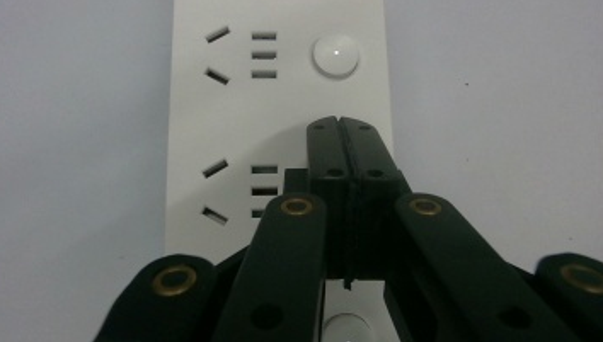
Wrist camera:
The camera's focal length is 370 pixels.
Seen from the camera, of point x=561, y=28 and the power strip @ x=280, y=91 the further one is point x=561, y=28.
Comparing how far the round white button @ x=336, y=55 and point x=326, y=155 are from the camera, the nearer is point x=326, y=155.
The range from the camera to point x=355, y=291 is 102 mm.
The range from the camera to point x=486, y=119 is 150 mm.
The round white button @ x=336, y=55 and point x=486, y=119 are 77 mm apart.
